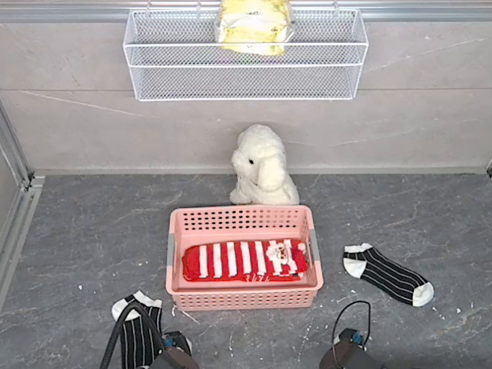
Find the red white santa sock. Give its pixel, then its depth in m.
(243, 261), 1.022 m
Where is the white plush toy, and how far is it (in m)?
(258, 161), 0.995 m
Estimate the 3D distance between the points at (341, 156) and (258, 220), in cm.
30.0
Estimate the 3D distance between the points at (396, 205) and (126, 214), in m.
0.635
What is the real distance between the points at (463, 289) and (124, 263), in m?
0.713
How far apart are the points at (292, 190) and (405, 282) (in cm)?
30.4
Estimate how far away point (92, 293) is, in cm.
102.2
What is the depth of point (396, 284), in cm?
102.5
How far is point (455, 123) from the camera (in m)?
1.167
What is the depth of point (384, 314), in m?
0.988
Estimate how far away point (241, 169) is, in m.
1.019
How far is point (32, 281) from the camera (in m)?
1.039
